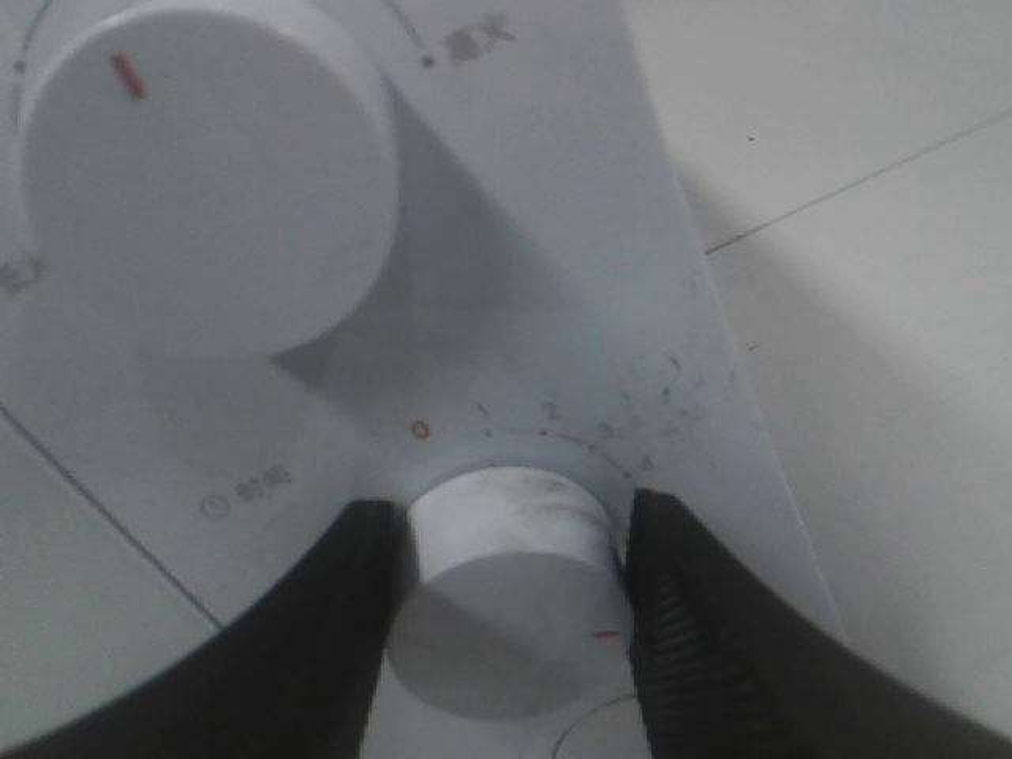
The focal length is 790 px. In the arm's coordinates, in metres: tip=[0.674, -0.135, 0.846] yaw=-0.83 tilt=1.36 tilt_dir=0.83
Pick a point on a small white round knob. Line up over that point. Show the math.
Small white round knob: pixel (506, 593)
Going straight down, the gripper lands at: (506, 554)
Gap right in the image ≈ 0.001 m
Gap up in the image ≈ -0.011 m
Image right, in the arm's axes = (cos(yaw), sin(yaw)) = (cos(-0.83), sin(-0.83)) = (0.675, -0.738)
Image up, in the arm's axes = (-sin(yaw), cos(yaw)) = (0.738, 0.675)
Move = gap right × image right + gap up × image up = 0.001 × (0.675, -0.738) + (-0.011) × (0.738, 0.675) = (-0.007, -0.008) m
New position = tip + move = (0.674, -0.135) + (-0.007, -0.008) = (0.667, -0.143) m
Distance to move = √((-0.007)² + (-0.008)²) = 0.011 m
Lined up before moving (within 0.02 m)? 0.011 < 0.02, so yes
